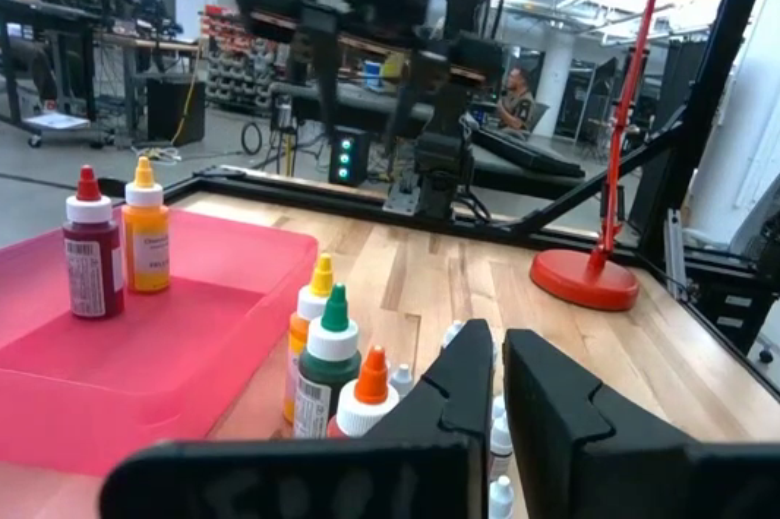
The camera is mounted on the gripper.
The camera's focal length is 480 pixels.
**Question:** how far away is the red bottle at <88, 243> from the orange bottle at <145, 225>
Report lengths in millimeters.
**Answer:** Roughly 54 millimetres.

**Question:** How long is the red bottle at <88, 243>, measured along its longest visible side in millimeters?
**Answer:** Roughly 126 millimetres.

